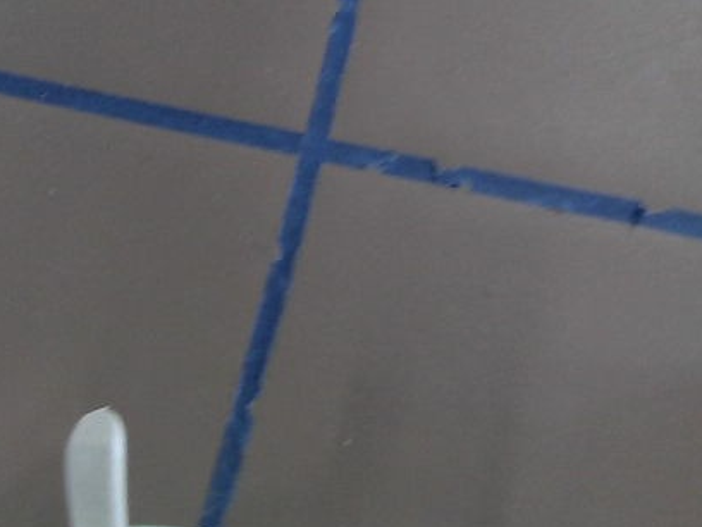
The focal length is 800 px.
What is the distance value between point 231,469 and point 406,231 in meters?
0.112

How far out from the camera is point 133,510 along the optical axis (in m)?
0.287

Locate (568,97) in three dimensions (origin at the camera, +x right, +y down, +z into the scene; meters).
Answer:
(0.085, -0.065, 0.323)

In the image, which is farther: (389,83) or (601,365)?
(389,83)

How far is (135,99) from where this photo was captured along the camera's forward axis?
0.323 metres

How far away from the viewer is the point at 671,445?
294 millimetres

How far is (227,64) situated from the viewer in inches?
12.88

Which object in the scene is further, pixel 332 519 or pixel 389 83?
pixel 389 83

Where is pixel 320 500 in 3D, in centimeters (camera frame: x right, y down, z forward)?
(-1.1, 8.7, 28.9)

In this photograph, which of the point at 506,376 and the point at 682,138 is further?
the point at 682,138

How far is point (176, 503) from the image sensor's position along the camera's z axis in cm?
28.8

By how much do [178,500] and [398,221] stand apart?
0.135 meters

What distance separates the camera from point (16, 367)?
0.299 m

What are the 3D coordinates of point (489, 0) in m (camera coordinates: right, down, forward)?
(0.056, -0.106, 0.333)

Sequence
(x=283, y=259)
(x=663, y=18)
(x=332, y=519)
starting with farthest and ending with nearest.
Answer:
(x=663, y=18)
(x=283, y=259)
(x=332, y=519)

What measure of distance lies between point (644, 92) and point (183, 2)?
0.190 m

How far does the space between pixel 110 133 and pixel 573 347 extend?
7.87 inches

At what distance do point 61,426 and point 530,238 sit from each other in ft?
0.634

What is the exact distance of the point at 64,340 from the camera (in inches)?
11.87

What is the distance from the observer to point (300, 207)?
1.028 ft

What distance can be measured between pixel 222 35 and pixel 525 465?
208 mm

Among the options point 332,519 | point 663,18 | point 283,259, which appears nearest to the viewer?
point 332,519

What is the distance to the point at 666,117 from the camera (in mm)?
321
